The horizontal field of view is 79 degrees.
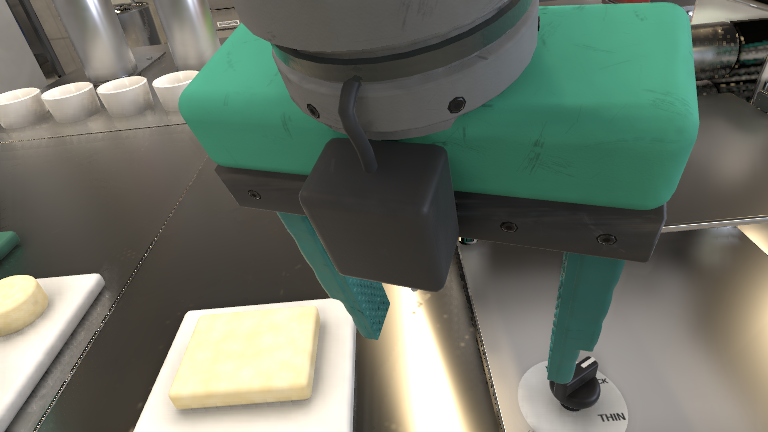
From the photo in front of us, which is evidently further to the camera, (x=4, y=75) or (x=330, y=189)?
(x=4, y=75)

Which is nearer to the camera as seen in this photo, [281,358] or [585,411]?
[585,411]

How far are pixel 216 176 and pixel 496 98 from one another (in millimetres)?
556

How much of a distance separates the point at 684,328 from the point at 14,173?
2.720 ft

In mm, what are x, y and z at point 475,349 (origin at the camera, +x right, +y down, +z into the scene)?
(66, 97, 338)

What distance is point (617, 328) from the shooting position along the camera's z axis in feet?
1.071

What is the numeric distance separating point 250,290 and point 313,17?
0.367 meters

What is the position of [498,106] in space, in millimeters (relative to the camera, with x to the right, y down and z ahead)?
(24, -23, 100)

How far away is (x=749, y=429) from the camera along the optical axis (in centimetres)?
26.1

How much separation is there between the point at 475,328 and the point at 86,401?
0.287 metres

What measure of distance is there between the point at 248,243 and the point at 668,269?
37.7cm

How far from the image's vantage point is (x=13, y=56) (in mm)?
3936

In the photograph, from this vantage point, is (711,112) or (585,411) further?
(711,112)

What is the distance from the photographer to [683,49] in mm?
100

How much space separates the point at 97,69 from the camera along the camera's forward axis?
989 millimetres

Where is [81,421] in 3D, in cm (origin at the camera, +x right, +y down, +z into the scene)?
(-20.9, 14.2, 32.2)

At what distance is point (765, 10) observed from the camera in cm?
32.7

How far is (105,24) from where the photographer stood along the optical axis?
960 millimetres

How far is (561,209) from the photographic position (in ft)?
0.374

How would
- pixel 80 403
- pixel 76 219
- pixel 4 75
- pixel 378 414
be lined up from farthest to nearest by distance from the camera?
pixel 4 75, pixel 76 219, pixel 80 403, pixel 378 414

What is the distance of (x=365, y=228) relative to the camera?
107 millimetres

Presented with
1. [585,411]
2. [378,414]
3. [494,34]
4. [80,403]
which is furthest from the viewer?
[80,403]

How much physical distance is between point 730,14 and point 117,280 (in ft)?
1.875
